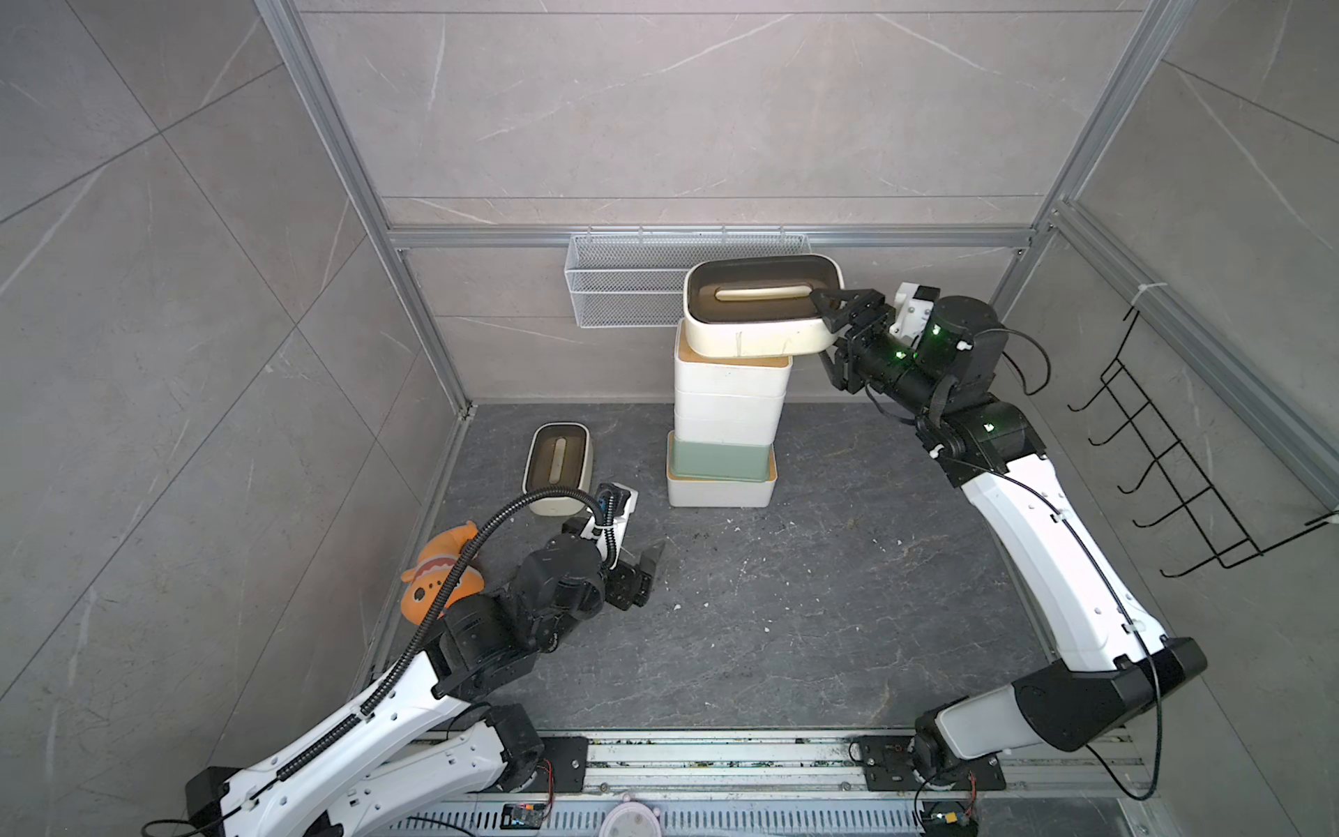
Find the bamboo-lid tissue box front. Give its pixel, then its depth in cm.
(751, 418), 84.0 cm
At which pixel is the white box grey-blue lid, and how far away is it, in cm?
(698, 417), 84.8 cm
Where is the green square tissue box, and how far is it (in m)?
(747, 462), 0.927 m
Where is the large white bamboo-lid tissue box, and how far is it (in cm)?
(683, 490), 99.6 cm
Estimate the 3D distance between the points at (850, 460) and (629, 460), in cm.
48.9
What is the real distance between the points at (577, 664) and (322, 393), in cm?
59.6
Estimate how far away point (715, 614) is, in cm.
89.9
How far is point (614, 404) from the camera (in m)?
1.24
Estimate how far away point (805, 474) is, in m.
1.10
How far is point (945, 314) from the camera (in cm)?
47.6
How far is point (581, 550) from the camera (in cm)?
48.7
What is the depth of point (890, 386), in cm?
55.4
